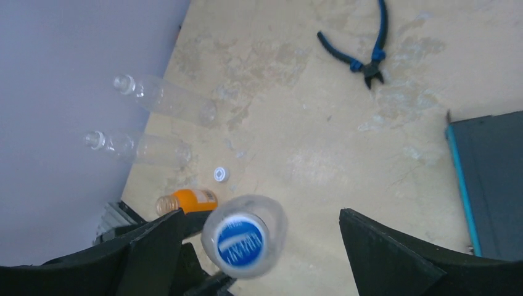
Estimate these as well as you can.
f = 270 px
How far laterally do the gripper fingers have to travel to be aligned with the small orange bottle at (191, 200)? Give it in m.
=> left: 0.134 metres
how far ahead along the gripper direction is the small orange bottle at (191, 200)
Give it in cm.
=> 22.7 centimetres
